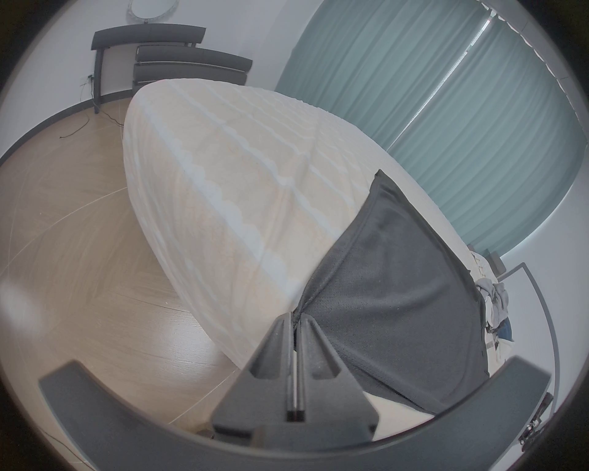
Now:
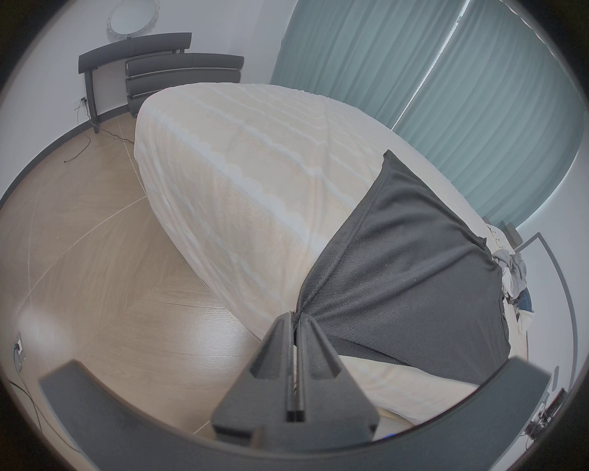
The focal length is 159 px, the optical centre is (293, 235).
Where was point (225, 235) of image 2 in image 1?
[181, 239]
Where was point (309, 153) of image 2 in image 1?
[286, 162]
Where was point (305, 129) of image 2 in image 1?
[289, 137]
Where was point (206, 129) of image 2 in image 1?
[184, 126]
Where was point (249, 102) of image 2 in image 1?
[240, 103]
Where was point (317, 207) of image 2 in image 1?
[278, 221]
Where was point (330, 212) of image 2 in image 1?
[293, 228]
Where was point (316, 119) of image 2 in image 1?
[306, 129]
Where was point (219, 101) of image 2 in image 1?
[208, 99]
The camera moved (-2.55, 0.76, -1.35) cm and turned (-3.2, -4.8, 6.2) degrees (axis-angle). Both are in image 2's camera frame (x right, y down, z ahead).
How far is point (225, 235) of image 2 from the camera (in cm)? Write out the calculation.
Same point in image 1: (181, 239)
Lens distortion: too large to triangulate
Depth by eye ≈ 15.9 cm
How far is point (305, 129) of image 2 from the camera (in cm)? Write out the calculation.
Same point in image 1: (289, 137)
Lens distortion: too large to triangulate
Depth by eye ≈ 25.2 cm
